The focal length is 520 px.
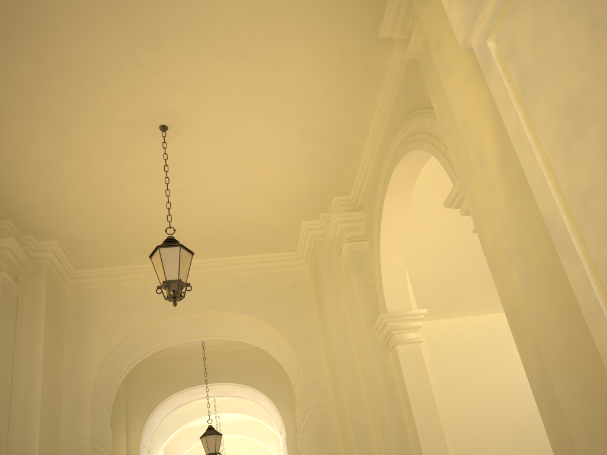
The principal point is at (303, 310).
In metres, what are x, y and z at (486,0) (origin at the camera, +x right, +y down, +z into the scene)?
(0.81, -1.38, 2.31)

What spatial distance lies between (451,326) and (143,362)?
860 centimetres

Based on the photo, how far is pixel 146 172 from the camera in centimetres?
733

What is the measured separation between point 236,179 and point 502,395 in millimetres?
10076

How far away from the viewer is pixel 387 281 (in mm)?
7478

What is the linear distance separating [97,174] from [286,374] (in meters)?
7.92

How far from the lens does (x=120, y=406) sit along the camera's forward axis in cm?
1295

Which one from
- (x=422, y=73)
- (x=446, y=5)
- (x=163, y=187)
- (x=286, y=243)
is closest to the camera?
(x=446, y=5)

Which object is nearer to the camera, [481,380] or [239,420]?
[481,380]

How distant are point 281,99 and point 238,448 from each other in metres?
21.4

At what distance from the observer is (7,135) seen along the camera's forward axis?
6365 millimetres

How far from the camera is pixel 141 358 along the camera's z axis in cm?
1034

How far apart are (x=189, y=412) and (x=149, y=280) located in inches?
384

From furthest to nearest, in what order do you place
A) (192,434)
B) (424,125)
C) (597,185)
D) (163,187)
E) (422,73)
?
1. (192,434)
2. (163,187)
3. (424,125)
4. (422,73)
5. (597,185)

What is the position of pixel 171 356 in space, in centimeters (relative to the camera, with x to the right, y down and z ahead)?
(-349, 122, 1369)

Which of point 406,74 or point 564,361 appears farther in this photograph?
point 406,74

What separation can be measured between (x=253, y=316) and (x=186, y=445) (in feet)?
45.3

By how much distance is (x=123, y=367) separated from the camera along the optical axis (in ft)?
32.6

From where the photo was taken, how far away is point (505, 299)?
3904 millimetres

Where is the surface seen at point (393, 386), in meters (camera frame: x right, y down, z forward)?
(1.28, 1.08, 7.38)

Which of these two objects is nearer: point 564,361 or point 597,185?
point 597,185

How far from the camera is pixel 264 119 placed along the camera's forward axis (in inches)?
267

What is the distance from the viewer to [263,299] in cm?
971
